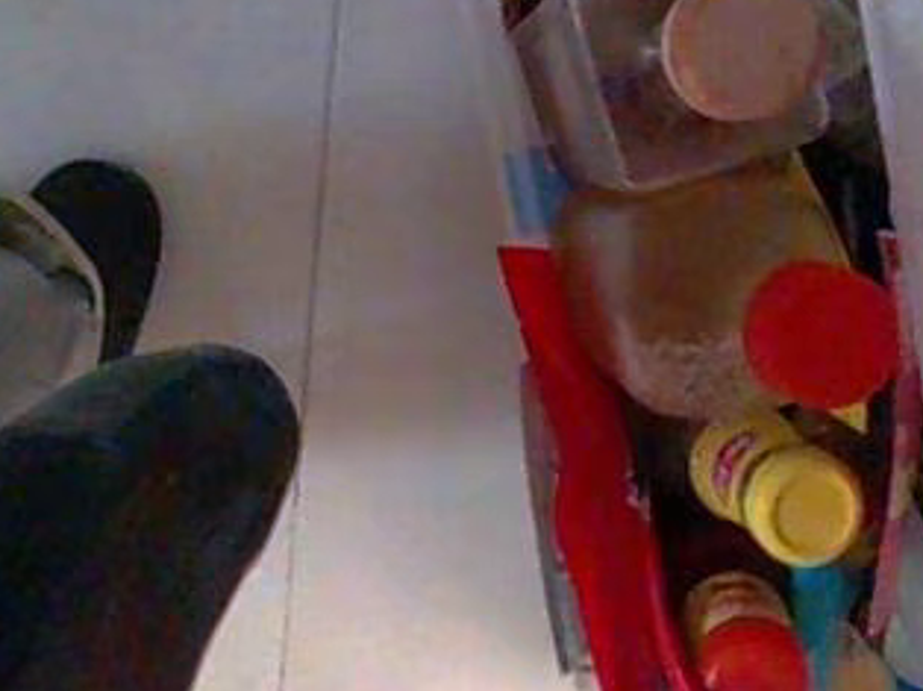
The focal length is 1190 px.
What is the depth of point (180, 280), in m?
0.62
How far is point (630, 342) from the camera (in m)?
0.31
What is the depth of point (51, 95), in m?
0.59
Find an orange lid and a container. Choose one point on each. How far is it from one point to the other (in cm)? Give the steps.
Orange lid: at (742, 36), depth ≈ 25.6 cm
Container: at (624, 130), depth ≈ 29.7 cm
Offset in the image plane ≈ 2.7 cm
Depth offset = 29.7 - 25.6 = 4.1 cm
Distance = √(offset in the image plane² + depth offset²) = √(2.7² + 4.1²) = 4.9 cm
